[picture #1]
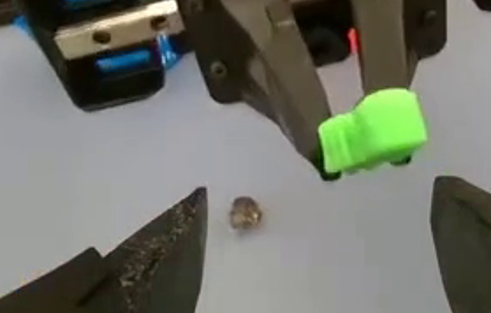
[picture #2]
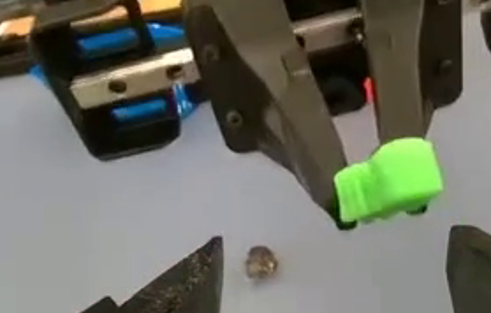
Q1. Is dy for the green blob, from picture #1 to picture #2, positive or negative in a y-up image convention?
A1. negative

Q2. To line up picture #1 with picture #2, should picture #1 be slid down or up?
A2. down

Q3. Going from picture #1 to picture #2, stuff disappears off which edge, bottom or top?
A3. bottom

